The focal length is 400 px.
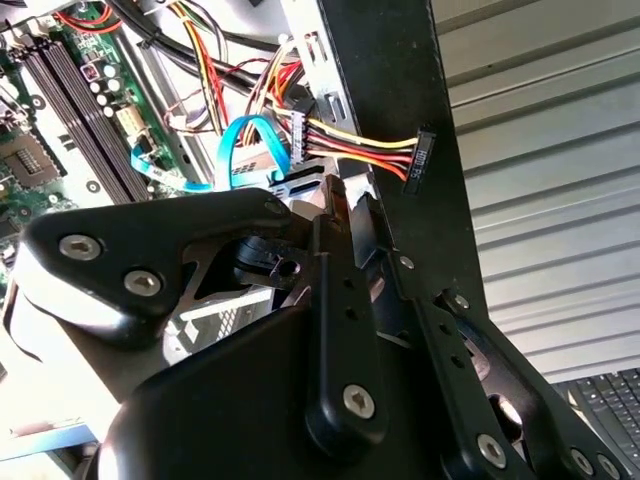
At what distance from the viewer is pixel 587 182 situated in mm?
343

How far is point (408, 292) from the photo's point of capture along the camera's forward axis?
0.368 ft

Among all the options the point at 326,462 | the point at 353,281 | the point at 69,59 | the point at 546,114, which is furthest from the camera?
the point at 546,114

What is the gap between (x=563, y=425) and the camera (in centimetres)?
8.7

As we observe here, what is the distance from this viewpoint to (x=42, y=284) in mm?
66

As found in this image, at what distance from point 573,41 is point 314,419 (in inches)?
13.45

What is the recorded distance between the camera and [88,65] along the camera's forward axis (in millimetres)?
281

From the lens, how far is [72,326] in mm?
68

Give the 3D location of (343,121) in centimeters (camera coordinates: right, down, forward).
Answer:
(1.0, -4.6, 15.5)

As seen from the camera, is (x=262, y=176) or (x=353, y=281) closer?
(x=353, y=281)

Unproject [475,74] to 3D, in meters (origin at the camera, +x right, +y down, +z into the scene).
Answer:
(0.120, -0.126, 0.302)

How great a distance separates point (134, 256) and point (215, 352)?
25mm

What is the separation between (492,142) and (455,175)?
0.647 feet

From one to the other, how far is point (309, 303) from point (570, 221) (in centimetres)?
36.0

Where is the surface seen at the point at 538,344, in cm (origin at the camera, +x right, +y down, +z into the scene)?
(24.4, 11.8, 43.5)

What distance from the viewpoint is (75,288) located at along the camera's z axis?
65 mm

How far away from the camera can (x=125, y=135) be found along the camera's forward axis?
313 mm

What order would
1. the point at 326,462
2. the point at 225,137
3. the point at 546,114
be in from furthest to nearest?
the point at 546,114 > the point at 225,137 > the point at 326,462

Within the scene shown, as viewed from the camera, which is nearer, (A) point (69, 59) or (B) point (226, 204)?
(B) point (226, 204)

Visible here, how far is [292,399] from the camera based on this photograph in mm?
68

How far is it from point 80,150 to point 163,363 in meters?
0.305

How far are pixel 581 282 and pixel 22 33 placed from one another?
0.517 m

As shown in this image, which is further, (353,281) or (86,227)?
(353,281)
